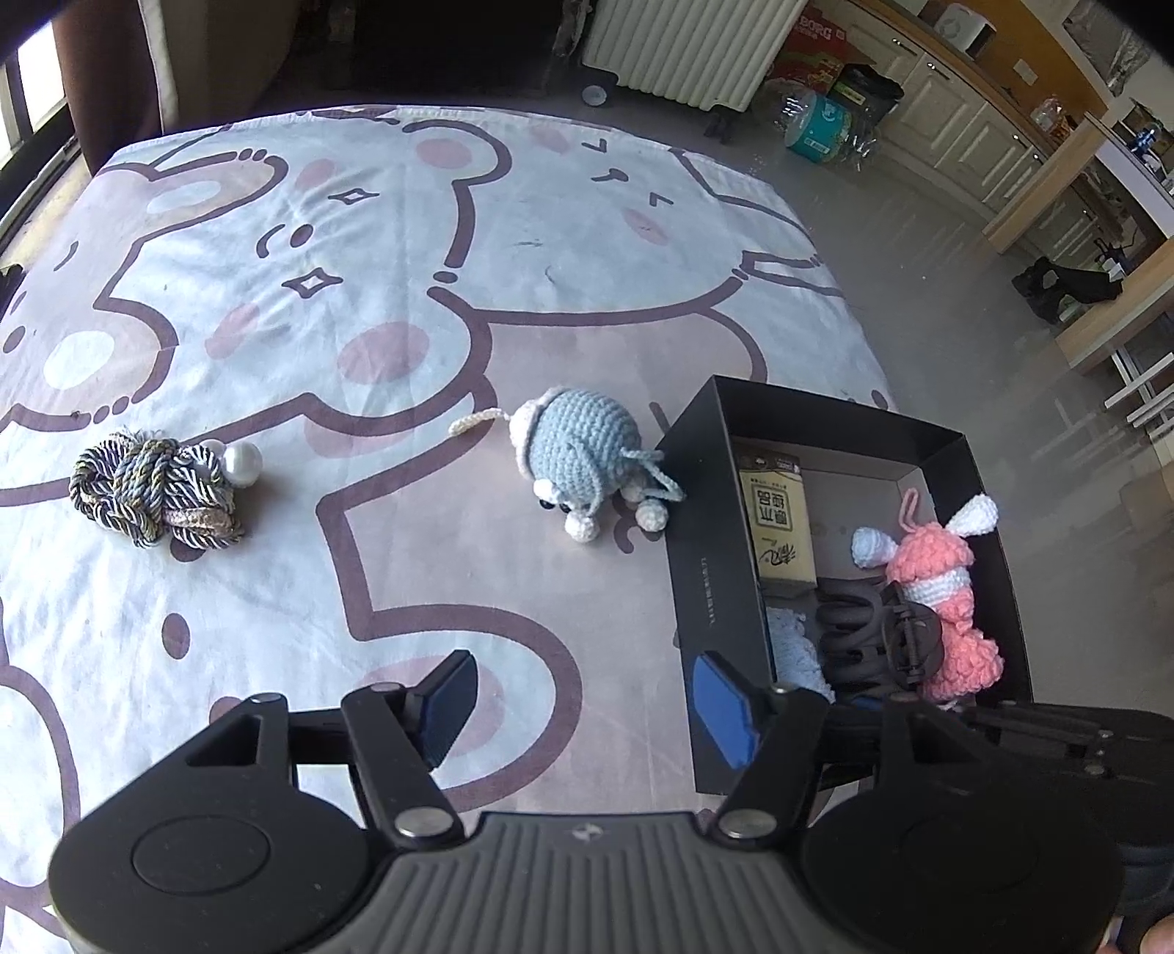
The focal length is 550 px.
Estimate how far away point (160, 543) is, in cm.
19.4
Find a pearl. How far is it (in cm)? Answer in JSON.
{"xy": [242, 461], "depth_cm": 19.1}
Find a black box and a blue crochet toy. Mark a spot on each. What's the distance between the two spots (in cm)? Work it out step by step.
Black box: at (711, 555), depth ≈ 22.1 cm
Blue crochet toy: at (577, 442), depth ≈ 21.5 cm
Gap in the image plane ≈ 7.1 cm
Depth gap = 22.1 − 21.5 = 0.6 cm
Total distance = √(gap in the image plane² + depth gap²) = √(7.1² + 0.6²) = 7.1 cm
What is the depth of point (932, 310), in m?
0.86
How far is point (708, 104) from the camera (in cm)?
80.2
